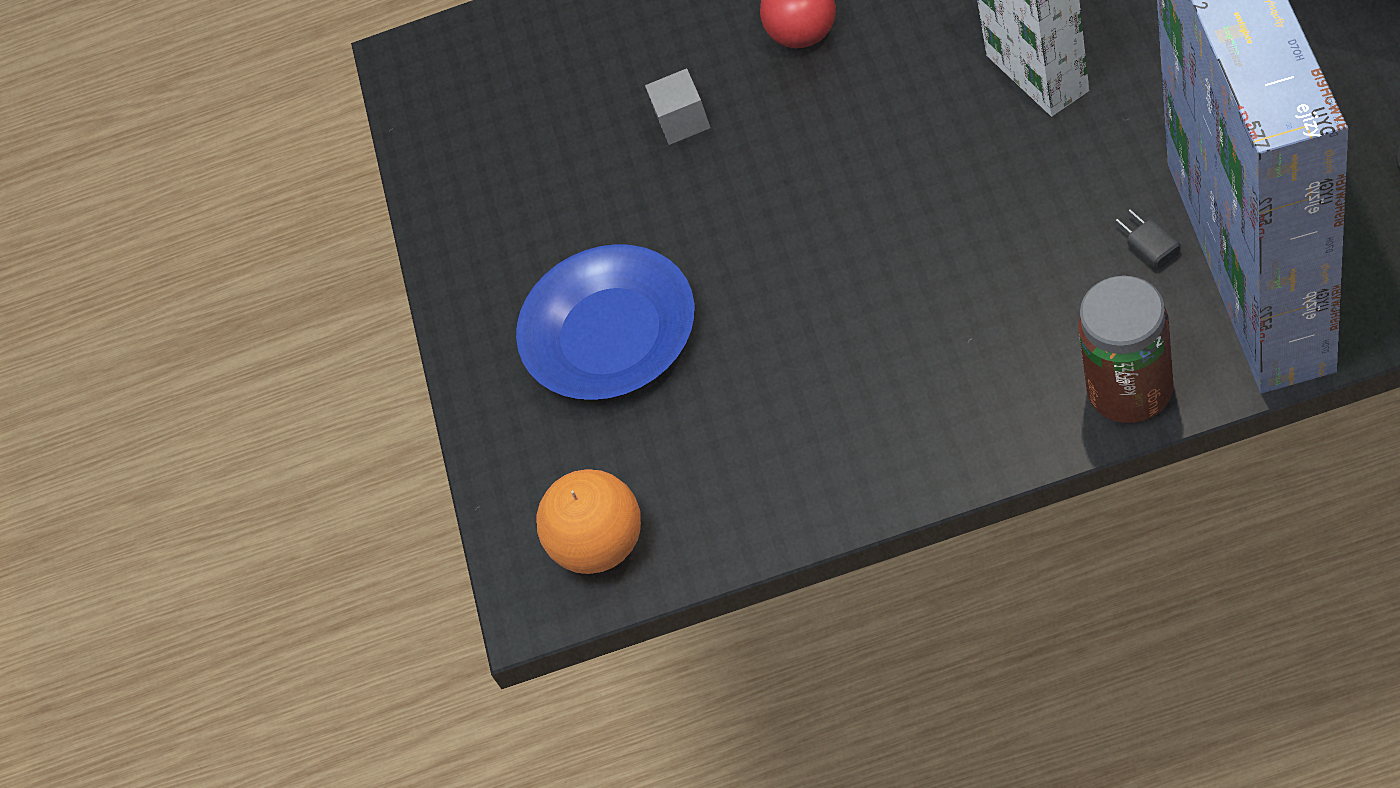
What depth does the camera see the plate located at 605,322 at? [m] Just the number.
1.75
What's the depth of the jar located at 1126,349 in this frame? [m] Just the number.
1.52
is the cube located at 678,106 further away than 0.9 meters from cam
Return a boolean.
true
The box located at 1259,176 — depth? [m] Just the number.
1.38
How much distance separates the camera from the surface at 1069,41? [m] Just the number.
1.71
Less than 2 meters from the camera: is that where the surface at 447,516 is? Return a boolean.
false
